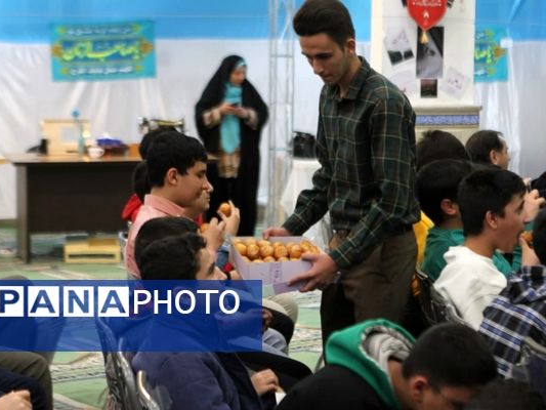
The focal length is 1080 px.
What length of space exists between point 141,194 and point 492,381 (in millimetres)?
3163

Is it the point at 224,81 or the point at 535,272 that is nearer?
the point at 535,272

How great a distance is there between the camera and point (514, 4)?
12194 millimetres

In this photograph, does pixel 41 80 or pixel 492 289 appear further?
pixel 41 80

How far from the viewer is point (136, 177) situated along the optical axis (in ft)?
16.6

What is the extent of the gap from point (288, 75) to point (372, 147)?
6175 millimetres

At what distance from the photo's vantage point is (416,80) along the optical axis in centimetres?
713

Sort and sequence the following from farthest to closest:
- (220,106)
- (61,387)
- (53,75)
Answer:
(53,75) > (220,106) > (61,387)

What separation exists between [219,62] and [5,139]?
2.33 metres

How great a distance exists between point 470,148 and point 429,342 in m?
3.28

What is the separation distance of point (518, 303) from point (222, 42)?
8.78m

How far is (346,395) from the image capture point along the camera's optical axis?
7.59 ft

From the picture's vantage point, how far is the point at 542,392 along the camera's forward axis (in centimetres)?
265

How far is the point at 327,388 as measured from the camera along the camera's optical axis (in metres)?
2.34

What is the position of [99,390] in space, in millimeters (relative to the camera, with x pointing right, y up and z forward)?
(-835, -892, 5228)

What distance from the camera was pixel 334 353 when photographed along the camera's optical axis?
2.40 meters

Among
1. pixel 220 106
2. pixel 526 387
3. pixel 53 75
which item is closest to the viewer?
pixel 526 387

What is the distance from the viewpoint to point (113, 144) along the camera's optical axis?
956 cm

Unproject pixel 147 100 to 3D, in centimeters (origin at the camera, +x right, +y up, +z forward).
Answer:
(-130, 108, 1122)

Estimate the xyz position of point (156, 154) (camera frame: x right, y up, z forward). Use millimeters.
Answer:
(-431, 187, 4003)

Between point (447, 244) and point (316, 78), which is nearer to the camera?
point (447, 244)

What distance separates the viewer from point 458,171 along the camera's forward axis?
3.98 m

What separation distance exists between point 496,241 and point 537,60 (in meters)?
9.33
